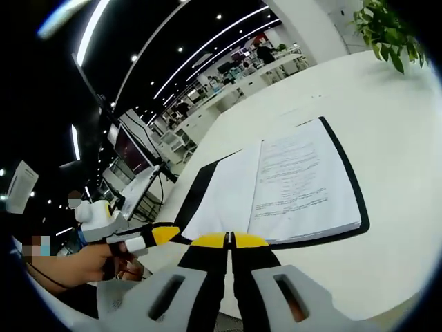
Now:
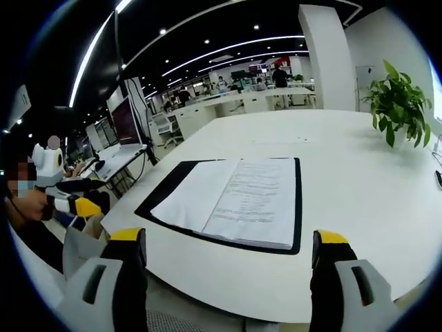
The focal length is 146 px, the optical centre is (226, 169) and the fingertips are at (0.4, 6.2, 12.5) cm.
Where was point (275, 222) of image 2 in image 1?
[331, 198]
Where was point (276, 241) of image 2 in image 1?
[342, 222]
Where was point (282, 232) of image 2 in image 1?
[345, 207]
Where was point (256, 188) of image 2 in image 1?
[292, 165]
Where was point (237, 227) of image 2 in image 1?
[287, 221]
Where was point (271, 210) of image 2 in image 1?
[321, 185]
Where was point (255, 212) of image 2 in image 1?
[302, 195]
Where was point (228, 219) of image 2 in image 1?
[274, 215]
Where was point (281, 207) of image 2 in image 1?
[330, 176]
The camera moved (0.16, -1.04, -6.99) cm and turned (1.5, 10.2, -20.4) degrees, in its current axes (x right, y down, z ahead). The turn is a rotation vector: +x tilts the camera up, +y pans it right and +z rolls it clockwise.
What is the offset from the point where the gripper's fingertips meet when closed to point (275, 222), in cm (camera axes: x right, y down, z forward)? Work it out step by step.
In image 1: (331, 198)
Lens distortion: too large to triangulate
Depth ≈ 26.1 cm
Right of the camera ≈ 9.4 cm
Down from the camera ≈ 10.2 cm
From the fingertips = (right, down, depth) − fingertips = (9.4, 10.2, 26.1) − (0.4, 6.2, 12.5) = (9.0, 4.0, 13.6) cm
If I closed now, would that point be between the fingertips? no
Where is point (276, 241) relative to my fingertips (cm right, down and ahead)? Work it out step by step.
In image 1: (342, 222)
Lens distortion: too large to triangulate
Depth ≈ 22.5 cm
Right of the camera ≈ 8.8 cm
Down from the camera ≈ 12.5 cm
From the fingertips = (right, down, depth) − fingertips = (8.8, 12.5, 22.5) − (0.4, 6.2, 12.5) = (8.4, 6.3, 10.0) cm
If I closed now, would that point be between the fingertips? no
